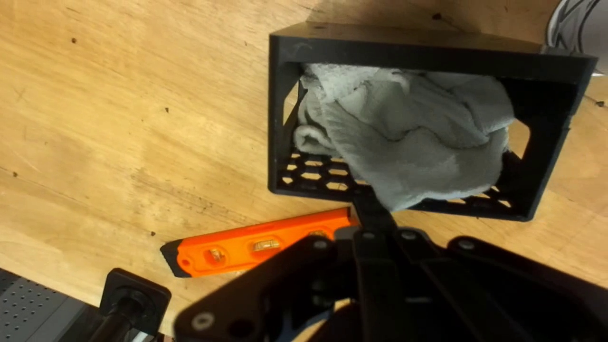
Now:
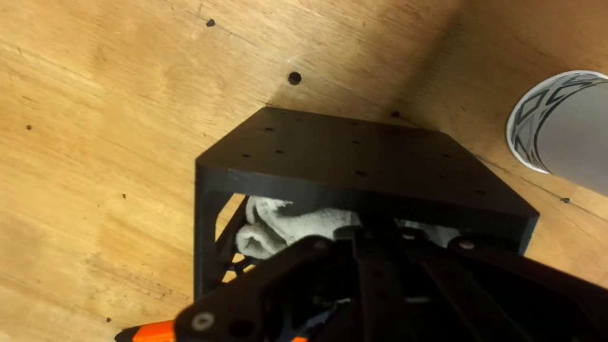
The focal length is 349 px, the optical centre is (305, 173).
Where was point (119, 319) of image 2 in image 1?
[163, 233]
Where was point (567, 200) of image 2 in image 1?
[601, 104]
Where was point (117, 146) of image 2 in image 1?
[160, 57]
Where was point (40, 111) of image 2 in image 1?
[84, 23]
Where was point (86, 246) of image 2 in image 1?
[131, 162]
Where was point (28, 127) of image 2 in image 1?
[73, 40]
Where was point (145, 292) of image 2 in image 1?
[187, 206]
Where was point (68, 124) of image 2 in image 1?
[111, 36]
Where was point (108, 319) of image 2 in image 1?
[152, 233]
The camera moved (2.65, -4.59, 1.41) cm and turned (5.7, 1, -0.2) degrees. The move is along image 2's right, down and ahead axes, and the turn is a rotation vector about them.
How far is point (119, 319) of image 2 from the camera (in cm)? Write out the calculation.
Same point in image 1: (163, 233)
Lens distortion: small
Corrected for the turn = (163, 233) rotated by (-5.7, -1, 0.2) degrees = (152, 270)
Shift in y = 270 − 319 = -49 px
Pixels from centre = 270 − 173 = 97 px
Depth = (focal length × move down − pixels from centre × move ahead) / shift = (349 × (-4.59) − 97 × 1.41) / (-49) = (-1601.91 − 136.77) / (-49) = -1738.68 / (-49) = 35.5 cm
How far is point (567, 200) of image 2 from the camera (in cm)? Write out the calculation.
Same point in image 1: (601, 104)
Lens distortion: small
Corrected for the turn = (601, 104) rotated by (-5.7, -1, 0.2) degrees = (587, 141)
Shift in y = 141 − 200 = -59 px
Pixels from centre = 141 − 173 = -32 px
Depth = (focal length × move down − pixels from centre × move ahead) / shift = (349 × (-4.59) − (-32) × 1.41) / (-59) = (-1601.91 − (-45.12)) / (-59) = -1556.79 / (-59) = 26.4 cm
